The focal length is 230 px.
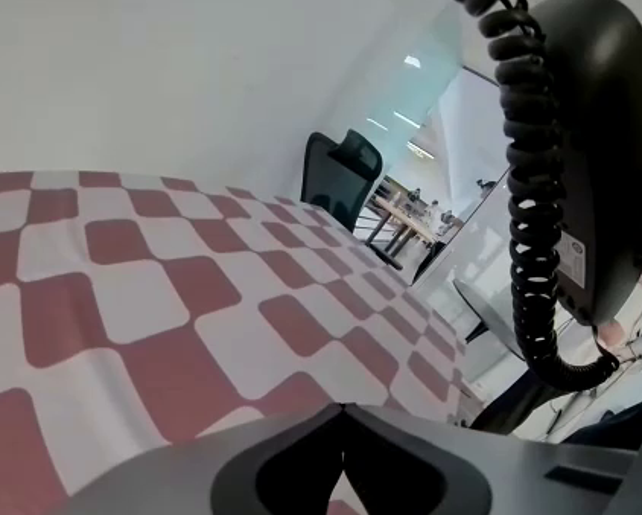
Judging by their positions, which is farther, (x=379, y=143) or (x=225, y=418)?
(x=379, y=143)

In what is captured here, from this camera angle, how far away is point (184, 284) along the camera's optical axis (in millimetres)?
219

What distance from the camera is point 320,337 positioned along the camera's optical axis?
0.26 m

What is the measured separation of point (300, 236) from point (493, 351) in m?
2.16

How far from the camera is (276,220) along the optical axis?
478mm

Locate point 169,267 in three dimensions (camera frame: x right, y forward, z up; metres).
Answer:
(-0.162, 0.226, -0.007)

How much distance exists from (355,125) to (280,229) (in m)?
1.28

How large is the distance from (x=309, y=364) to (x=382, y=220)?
2.90 metres

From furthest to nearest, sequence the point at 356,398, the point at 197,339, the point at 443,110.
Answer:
1. the point at 443,110
2. the point at 356,398
3. the point at 197,339

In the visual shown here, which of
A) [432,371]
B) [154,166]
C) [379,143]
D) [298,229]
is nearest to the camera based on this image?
[432,371]

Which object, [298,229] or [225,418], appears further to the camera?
[298,229]

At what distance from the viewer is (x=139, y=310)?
168mm

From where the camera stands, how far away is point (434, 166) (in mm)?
2732

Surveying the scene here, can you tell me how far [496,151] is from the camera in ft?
6.27

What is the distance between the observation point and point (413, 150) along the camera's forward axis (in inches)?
111.49

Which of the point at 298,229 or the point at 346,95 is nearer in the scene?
the point at 298,229

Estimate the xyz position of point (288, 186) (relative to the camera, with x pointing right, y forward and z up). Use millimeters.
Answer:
(-202, 1412, 437)

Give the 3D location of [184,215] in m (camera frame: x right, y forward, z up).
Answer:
(-0.199, 0.318, 0.065)

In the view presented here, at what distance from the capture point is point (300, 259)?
0.39 metres

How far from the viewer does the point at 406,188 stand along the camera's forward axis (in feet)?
9.67

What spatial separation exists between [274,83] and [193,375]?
1160mm

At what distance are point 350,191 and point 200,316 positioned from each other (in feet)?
3.99

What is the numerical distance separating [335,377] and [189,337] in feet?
0.48
